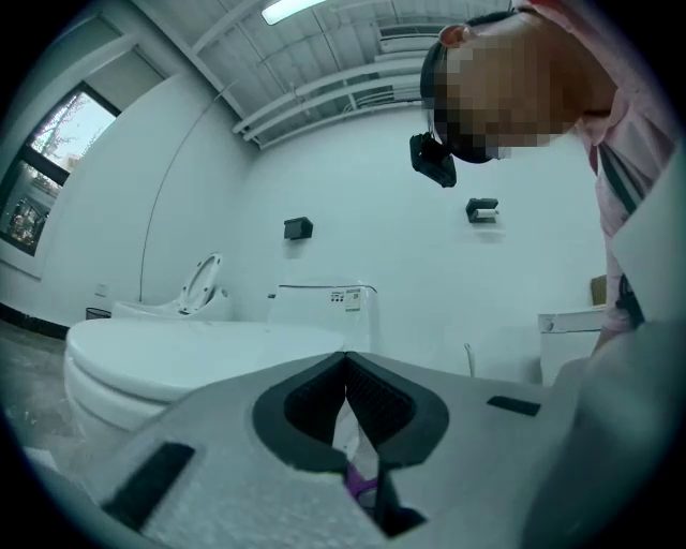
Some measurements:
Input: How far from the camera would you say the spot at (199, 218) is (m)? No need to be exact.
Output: Approximately 1.21m.
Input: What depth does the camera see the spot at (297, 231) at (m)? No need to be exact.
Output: Approximately 0.97m.
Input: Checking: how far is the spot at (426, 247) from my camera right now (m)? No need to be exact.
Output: Approximately 0.79m.
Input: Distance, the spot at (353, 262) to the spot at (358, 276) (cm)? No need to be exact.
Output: Approximately 9cm.
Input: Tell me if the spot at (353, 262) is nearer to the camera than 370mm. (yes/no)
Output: No.
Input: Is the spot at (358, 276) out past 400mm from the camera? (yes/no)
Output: Yes.
